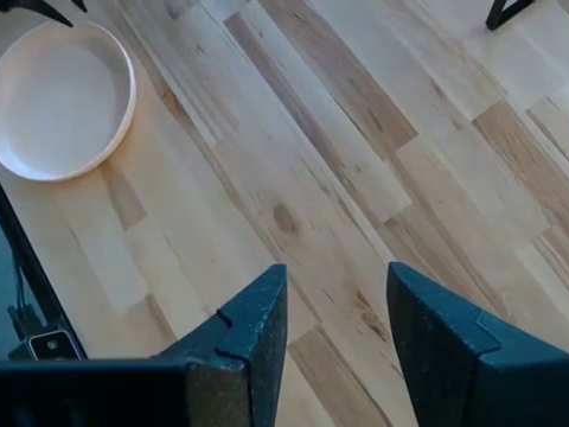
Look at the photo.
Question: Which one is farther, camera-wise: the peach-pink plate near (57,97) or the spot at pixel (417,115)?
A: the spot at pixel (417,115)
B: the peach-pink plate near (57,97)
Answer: B

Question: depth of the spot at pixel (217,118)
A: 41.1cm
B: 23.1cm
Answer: A

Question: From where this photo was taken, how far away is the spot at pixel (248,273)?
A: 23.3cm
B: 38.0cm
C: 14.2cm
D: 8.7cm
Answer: B

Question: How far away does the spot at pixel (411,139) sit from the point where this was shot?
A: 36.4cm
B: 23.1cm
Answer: A

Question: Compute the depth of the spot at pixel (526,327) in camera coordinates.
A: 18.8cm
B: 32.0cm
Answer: B

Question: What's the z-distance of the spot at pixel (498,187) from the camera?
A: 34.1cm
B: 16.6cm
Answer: A

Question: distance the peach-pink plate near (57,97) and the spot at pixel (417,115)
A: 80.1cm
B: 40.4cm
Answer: B

